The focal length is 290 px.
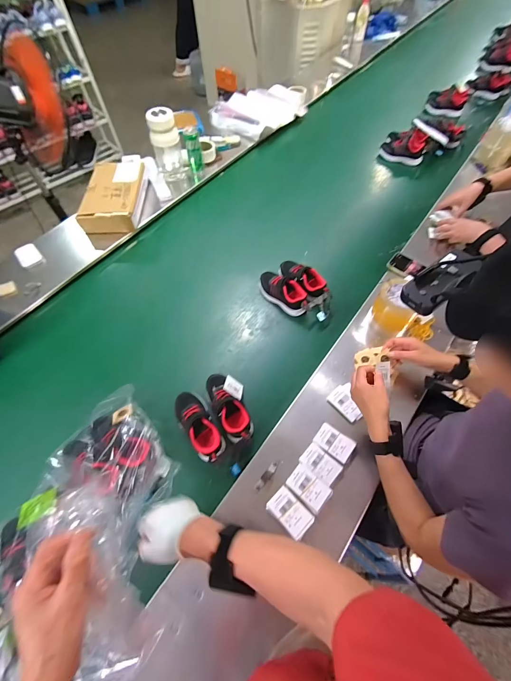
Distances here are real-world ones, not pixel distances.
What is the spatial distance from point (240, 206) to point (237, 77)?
1710 mm

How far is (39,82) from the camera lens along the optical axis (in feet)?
3.56

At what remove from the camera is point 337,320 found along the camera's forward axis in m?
0.82

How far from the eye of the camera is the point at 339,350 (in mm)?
762

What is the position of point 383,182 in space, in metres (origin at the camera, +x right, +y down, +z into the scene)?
(0.487, -0.600, 1.115)

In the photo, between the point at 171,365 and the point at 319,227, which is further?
the point at 319,227

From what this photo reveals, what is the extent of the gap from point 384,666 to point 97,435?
0.63 metres

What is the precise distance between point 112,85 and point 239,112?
1.58 meters

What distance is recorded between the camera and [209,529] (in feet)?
1.35

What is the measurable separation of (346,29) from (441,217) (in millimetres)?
1366

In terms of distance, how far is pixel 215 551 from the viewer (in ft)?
1.28

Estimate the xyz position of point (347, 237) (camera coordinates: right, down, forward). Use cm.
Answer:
(33.4, -37.3, 105.9)

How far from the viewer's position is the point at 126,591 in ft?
1.68

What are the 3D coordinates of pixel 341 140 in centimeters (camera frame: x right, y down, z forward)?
(35.4, -82.2, 120.4)

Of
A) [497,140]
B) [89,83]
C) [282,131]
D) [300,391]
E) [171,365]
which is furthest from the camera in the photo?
[89,83]

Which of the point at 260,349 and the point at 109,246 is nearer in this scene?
the point at 260,349

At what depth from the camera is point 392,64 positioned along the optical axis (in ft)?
4.92

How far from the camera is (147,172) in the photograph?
1086 mm

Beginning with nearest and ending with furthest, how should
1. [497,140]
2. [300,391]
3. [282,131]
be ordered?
[300,391], [497,140], [282,131]

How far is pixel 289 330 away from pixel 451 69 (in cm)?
168.5

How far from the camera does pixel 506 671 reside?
3.220ft

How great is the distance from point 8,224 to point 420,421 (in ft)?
8.06

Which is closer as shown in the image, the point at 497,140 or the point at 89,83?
the point at 497,140
